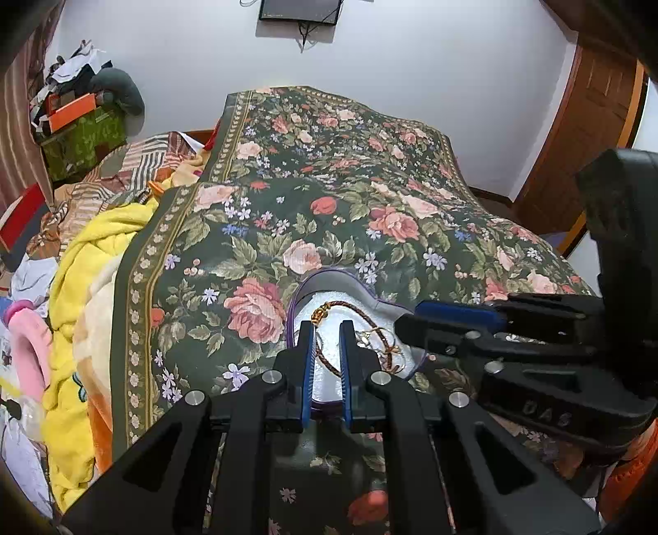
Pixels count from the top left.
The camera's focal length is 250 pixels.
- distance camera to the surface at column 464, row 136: 148.6 cm
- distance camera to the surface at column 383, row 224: 26.1 cm
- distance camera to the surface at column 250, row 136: 47.9 cm
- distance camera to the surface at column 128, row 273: 18.7 cm
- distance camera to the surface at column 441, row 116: 136.7 cm
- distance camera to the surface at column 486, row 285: 25.9 cm
